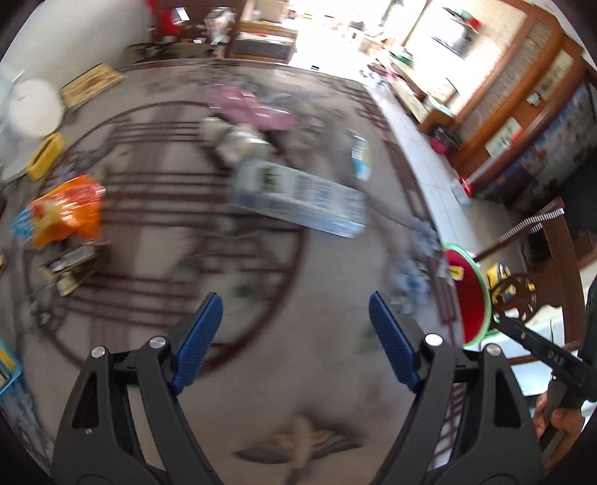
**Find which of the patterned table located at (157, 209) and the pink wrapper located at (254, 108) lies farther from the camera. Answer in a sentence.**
Comparing how far the patterned table located at (157, 209) and the pink wrapper located at (254, 108) are from the camera, the farther is the pink wrapper.

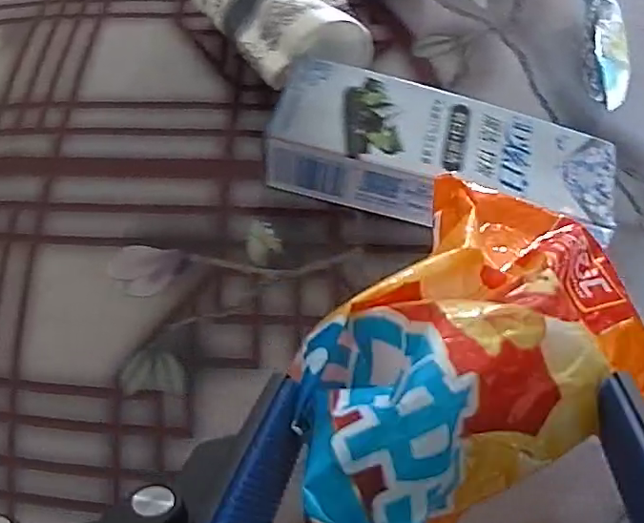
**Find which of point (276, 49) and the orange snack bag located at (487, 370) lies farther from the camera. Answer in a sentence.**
Comparing how far point (276, 49) and the orange snack bag located at (487, 370) are from the camera, the farther is point (276, 49).

